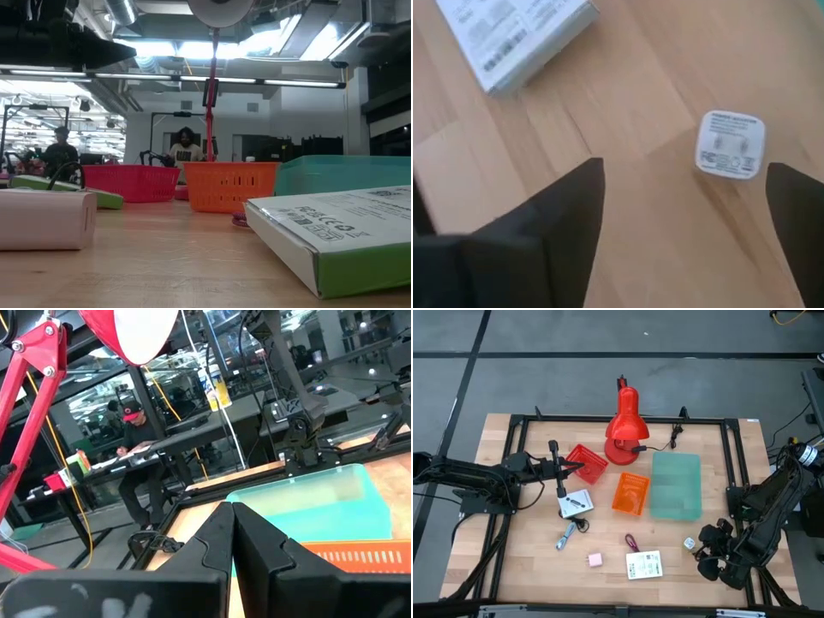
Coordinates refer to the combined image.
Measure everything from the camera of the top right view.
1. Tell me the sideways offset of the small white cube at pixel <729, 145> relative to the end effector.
right: 2.3 cm
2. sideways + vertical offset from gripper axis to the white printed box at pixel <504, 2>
left: 11.0 cm; up: 5.1 cm
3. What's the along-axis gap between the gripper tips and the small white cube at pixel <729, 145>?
6.3 cm
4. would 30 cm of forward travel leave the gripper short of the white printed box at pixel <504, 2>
no
